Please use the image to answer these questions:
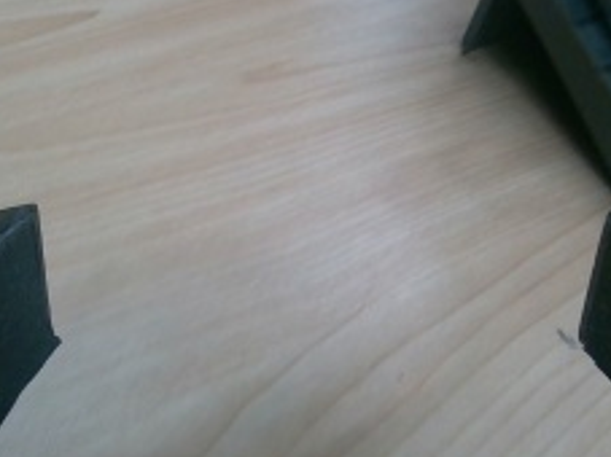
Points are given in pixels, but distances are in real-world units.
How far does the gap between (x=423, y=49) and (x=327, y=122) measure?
0.06 meters

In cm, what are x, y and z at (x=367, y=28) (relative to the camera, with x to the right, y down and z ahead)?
(2.4, -7.9, 23.2)

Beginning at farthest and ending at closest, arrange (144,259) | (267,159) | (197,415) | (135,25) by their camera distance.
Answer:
(135,25)
(267,159)
(144,259)
(197,415)

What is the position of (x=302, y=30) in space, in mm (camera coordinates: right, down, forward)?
(-1, -77, 225)

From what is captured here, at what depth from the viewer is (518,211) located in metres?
0.19

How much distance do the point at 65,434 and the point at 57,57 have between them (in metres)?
0.13

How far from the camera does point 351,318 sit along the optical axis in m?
0.16

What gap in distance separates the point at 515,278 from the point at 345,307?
53 mm

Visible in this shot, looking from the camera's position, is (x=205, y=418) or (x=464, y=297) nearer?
(x=205, y=418)

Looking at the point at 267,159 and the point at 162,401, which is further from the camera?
the point at 267,159

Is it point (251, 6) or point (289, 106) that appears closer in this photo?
point (289, 106)

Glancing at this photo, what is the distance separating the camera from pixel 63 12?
0.683 feet

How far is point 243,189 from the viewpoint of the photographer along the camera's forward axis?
0.18 metres

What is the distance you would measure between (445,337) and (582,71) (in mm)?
101

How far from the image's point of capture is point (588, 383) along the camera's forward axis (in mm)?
159

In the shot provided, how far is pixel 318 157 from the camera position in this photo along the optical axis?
0.19 meters

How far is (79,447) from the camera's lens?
0.418 ft

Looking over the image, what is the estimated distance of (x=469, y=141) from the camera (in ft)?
0.67

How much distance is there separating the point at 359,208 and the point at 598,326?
93 mm

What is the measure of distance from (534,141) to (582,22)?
0.04 metres

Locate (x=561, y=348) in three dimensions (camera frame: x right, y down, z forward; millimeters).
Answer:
(69, 32, 164)

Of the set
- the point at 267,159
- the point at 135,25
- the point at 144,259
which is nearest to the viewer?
the point at 144,259

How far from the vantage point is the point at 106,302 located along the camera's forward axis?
148 mm
